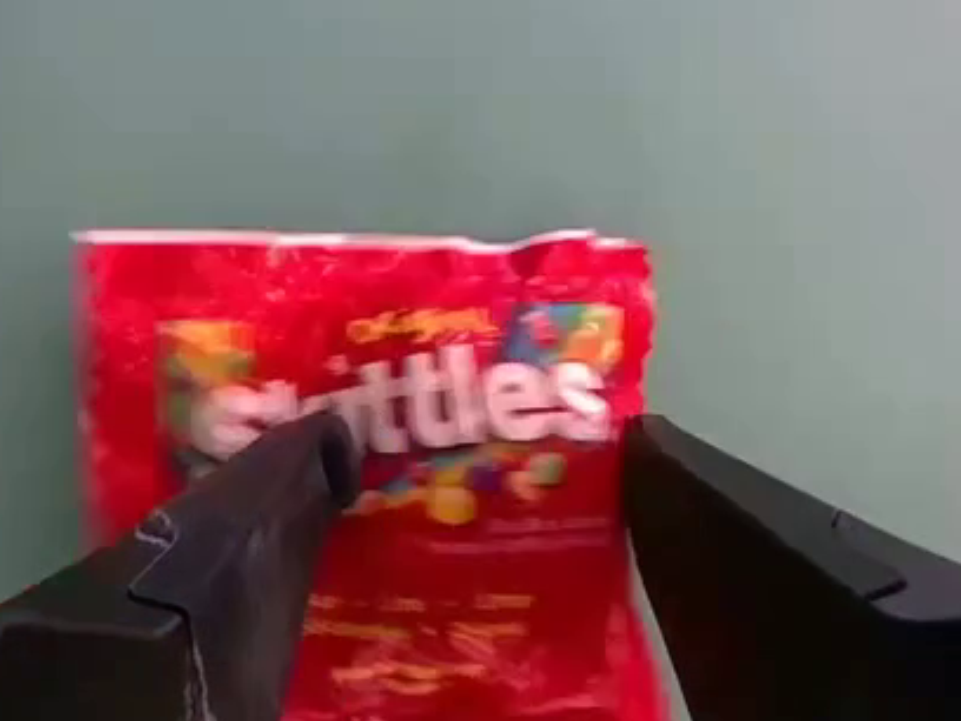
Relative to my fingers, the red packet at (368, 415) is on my left.
